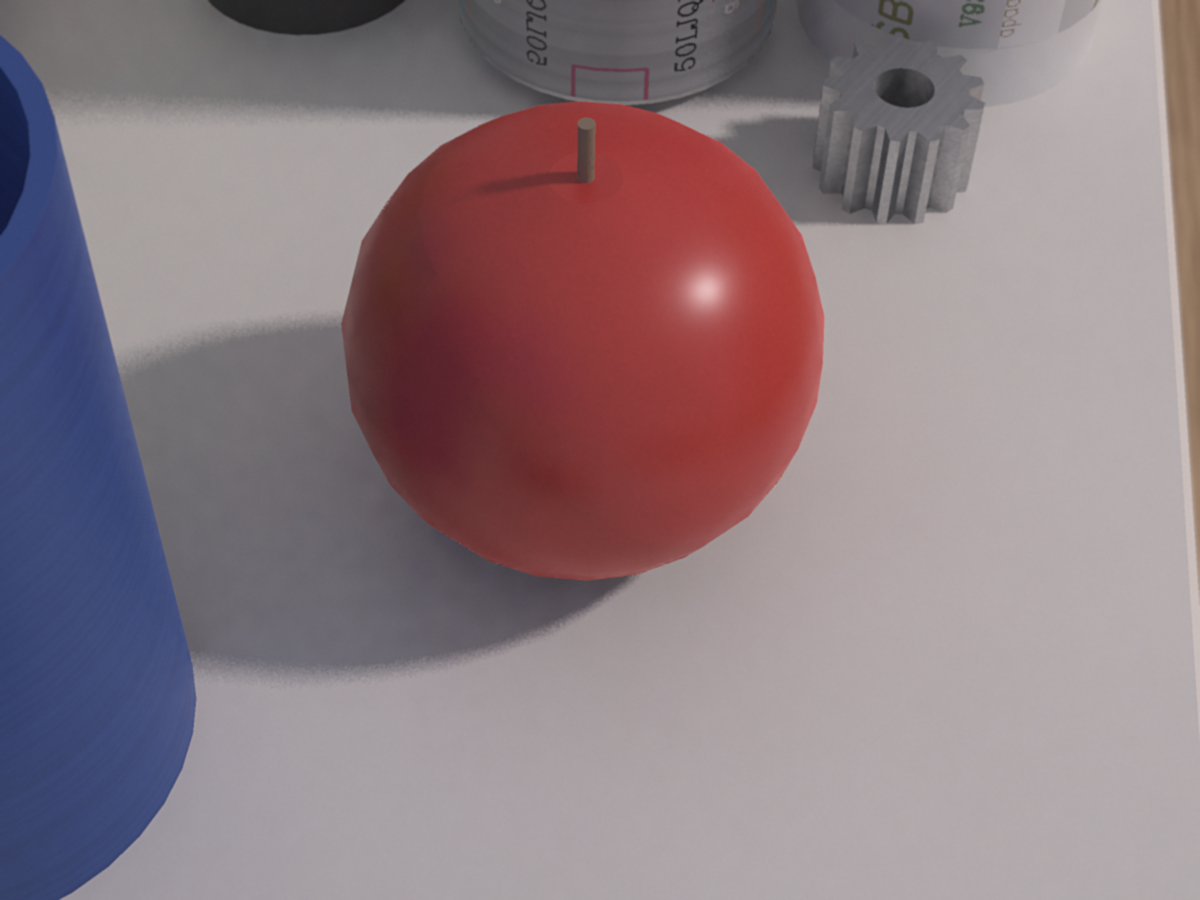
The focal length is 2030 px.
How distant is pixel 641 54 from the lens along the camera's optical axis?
1.280 ft

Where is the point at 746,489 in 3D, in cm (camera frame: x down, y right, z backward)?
(0.6, 2.2, -30.2)

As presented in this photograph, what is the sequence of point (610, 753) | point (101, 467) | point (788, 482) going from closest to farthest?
point (101, 467), point (610, 753), point (788, 482)

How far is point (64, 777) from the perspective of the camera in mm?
275

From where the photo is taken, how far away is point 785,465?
1.018 feet

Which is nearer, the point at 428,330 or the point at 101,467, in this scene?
the point at 101,467

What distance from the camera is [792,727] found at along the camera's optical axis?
314 millimetres

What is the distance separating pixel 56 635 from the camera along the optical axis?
0.256 meters

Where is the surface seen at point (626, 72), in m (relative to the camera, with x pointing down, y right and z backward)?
(-0.073, 0.005, -0.393)

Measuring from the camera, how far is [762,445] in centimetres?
29.7

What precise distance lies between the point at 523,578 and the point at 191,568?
5.4 centimetres

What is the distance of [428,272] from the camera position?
289mm

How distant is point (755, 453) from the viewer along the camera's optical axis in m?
0.297

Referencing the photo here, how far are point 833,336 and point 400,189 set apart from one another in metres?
0.096

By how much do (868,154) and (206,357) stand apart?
5.00 inches

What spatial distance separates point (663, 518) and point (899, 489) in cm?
6.5

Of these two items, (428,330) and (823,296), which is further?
(823,296)

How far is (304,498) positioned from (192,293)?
2.11 inches

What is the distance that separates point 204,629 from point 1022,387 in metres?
0.148

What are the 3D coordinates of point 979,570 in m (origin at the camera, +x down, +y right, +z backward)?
(0.020, 0.062, -0.333)

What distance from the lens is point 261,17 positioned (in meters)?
0.416

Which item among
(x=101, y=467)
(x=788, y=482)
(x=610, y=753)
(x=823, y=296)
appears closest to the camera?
(x=101, y=467)

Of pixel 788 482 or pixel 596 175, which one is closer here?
pixel 596 175
